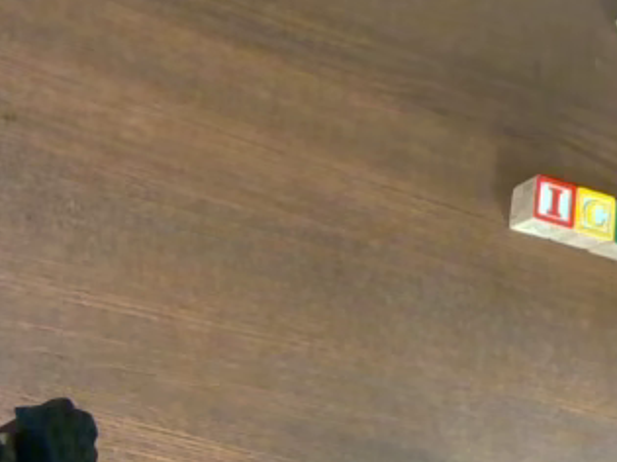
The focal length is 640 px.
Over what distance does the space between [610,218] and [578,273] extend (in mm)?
42

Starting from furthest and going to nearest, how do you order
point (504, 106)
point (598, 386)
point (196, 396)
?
point (504, 106)
point (598, 386)
point (196, 396)

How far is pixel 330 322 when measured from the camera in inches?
14.39

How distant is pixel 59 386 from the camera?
1.094ft

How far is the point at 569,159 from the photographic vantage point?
42.0 cm

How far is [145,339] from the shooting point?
1.133 ft

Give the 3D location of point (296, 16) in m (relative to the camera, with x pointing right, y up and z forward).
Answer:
(-0.007, 0.134, 0.399)

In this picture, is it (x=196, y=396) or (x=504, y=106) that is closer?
(x=196, y=396)

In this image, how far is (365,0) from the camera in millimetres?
412

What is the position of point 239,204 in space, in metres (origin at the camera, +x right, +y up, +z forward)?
(-0.037, 0.015, 0.368)

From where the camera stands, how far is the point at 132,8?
1.242 ft

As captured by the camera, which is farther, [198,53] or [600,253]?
[600,253]

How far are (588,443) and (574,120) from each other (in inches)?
8.63

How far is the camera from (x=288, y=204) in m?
0.373

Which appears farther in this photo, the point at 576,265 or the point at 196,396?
the point at 576,265

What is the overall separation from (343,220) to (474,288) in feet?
0.304

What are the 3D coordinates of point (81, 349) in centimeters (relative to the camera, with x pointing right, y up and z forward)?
(-11.0, -5.8, 33.8)

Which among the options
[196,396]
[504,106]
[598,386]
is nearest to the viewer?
[196,396]

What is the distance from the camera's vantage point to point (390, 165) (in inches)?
15.41

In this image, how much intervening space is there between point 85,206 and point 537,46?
1.038 ft

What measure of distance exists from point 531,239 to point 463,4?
17.1 centimetres

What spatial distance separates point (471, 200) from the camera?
398 millimetres

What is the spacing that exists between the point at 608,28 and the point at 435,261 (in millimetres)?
242
